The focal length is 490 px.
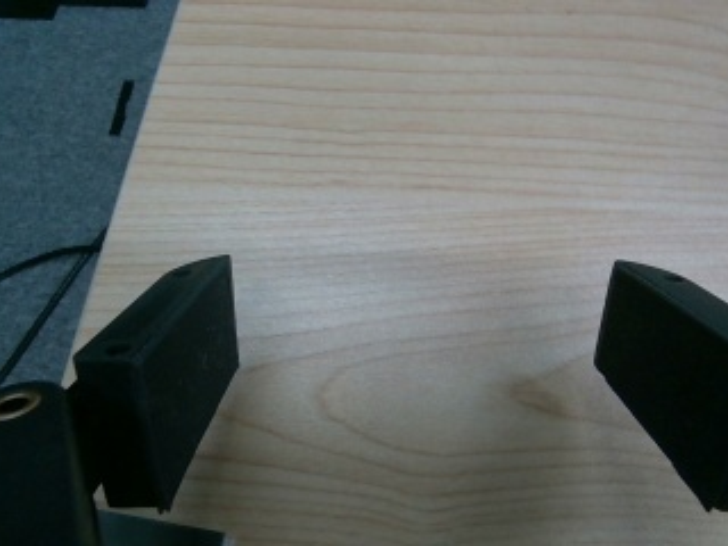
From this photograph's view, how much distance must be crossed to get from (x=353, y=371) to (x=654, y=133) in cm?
11.5

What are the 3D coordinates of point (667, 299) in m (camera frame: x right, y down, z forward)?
(0.049, 0.004, 0.078)

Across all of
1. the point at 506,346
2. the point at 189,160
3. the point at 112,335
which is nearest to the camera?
the point at 112,335

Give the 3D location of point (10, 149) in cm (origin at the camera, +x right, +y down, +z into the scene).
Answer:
(-63.0, -22.1, 87.7)

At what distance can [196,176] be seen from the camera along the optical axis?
134 mm

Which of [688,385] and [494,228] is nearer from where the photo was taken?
[688,385]

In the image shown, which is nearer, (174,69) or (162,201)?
(162,201)

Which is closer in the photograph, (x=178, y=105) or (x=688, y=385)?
(x=688, y=385)

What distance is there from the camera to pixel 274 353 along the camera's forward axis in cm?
11.2

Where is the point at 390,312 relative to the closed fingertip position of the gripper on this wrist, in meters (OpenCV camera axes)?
(-0.006, 0.003, 0.005)

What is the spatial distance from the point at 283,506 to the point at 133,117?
3.208ft

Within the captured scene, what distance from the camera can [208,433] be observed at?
0.342 feet

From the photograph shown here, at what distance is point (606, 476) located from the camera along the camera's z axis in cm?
10.2

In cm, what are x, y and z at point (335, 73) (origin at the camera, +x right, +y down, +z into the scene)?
(-0.9, -6.2, 15.3)

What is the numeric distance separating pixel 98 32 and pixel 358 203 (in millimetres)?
1143

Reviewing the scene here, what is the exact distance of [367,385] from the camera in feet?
0.36

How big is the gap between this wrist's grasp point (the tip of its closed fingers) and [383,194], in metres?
0.04

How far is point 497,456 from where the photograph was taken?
0.338 ft

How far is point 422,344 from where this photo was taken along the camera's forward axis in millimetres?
114

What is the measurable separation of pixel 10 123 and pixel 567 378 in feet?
3.59

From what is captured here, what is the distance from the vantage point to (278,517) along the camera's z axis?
9.7 cm

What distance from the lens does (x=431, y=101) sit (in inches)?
5.86

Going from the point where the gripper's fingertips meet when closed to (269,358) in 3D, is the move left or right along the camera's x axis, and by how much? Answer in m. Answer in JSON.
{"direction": "left", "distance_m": 0.034}

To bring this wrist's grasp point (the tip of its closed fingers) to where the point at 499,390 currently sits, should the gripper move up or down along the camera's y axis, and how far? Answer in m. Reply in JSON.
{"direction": "down", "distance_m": 0.020}

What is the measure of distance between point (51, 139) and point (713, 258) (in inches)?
40.66

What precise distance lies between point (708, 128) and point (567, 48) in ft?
0.17

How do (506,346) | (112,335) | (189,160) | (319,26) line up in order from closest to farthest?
(112,335), (506,346), (189,160), (319,26)
